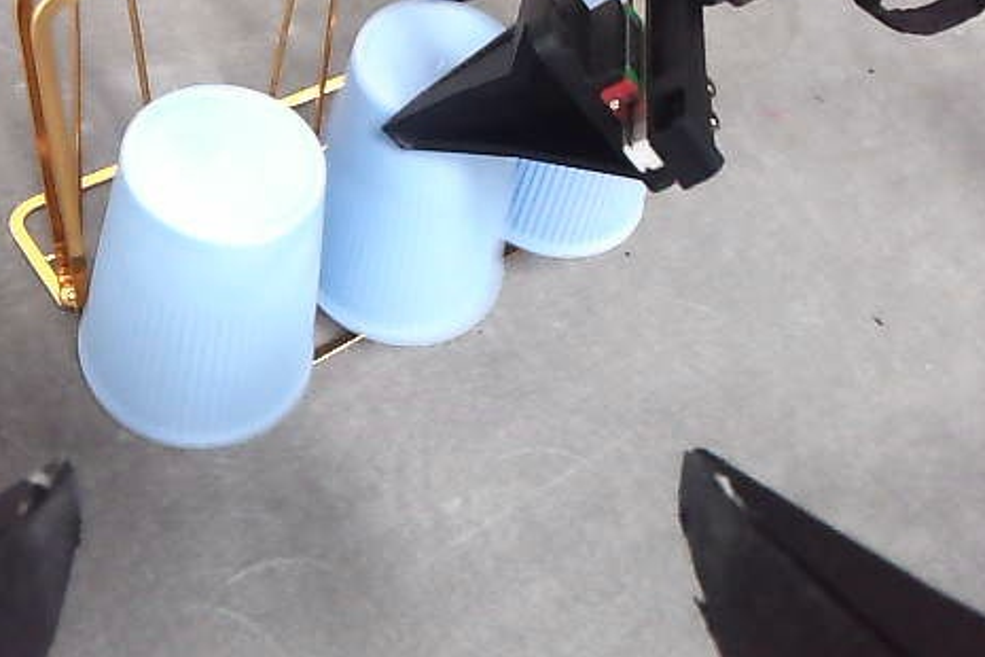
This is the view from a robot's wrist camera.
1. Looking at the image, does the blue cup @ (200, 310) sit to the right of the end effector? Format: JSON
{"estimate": false}
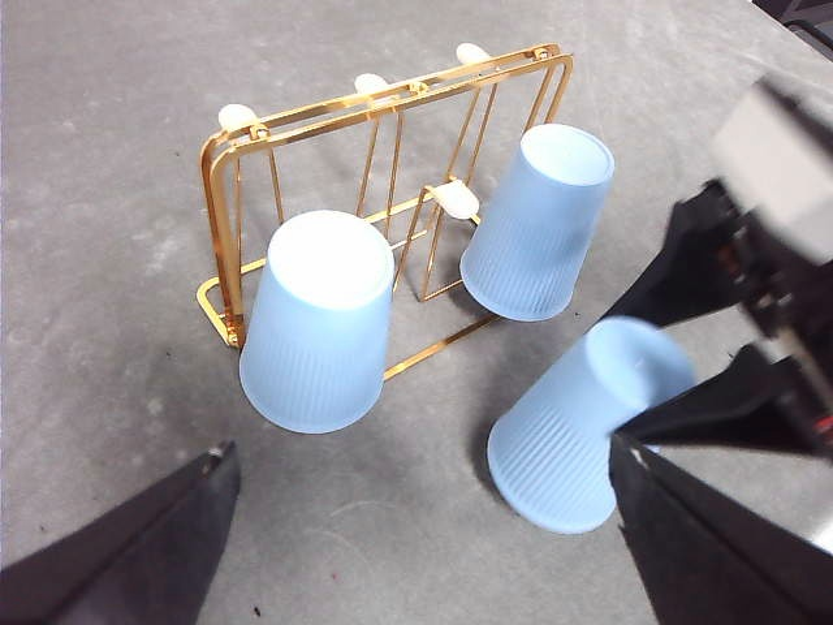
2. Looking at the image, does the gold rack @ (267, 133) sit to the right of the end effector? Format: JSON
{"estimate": false}
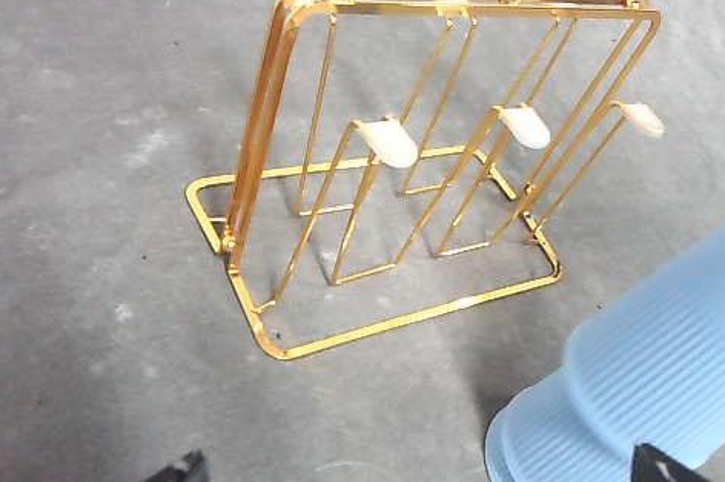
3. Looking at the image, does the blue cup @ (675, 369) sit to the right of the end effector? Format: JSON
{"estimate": true}
